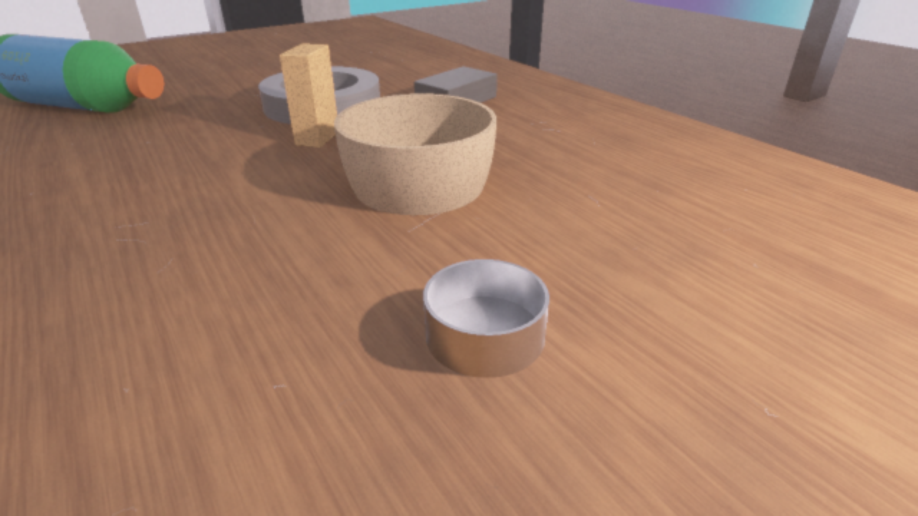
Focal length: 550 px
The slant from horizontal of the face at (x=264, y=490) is 0 deg.
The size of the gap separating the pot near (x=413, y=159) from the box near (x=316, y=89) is 0.057 metres.
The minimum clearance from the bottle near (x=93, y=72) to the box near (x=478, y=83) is 0.238 metres.
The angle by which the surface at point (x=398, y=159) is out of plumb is 2 deg.
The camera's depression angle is 33 deg.
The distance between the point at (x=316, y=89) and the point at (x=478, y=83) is 0.175 metres.
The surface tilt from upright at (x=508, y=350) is 0 deg.
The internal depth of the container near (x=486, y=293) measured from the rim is 0.022 metres.
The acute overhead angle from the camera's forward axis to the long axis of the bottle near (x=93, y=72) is 72 deg.
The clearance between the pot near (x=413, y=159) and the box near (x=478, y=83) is 0.101 metres.
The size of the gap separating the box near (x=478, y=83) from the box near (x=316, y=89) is 0.097 metres.
